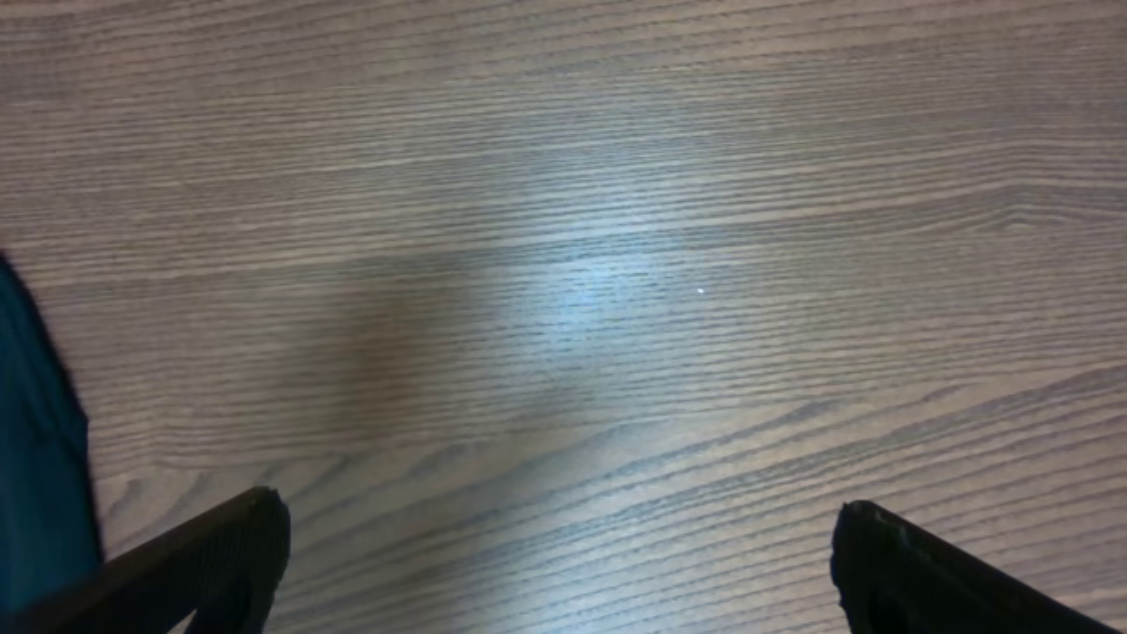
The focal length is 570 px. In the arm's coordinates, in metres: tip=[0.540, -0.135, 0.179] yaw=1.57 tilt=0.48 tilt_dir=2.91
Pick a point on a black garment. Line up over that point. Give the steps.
Black garment: at (48, 529)
Where the gripper would land: (519, 391)
Gap right in the image ≈ -0.206 m
Gap up in the image ≈ -0.060 m
Image right, in the arm's axes = (cos(yaw), sin(yaw)) = (cos(1.57), sin(1.57)) = (0.001, 1.000)
Image up, in the arm's axes = (-sin(yaw), cos(yaw)) = (-1.000, 0.001)
Move = gap right × image right + gap up × image up = -0.206 × (0.001, 1.000) + (-0.060) × (-1.000, 0.001) = (0.060, -0.206) m
Target = tip + move = (0.540, -0.135) + (0.060, -0.206) = (0.600, -0.341) m
Length of the move = √(0.060² + (-0.206)²) = 0.215 m
Lined up already (within 0.02 m)? 0.215 ≥ 0.02, so no
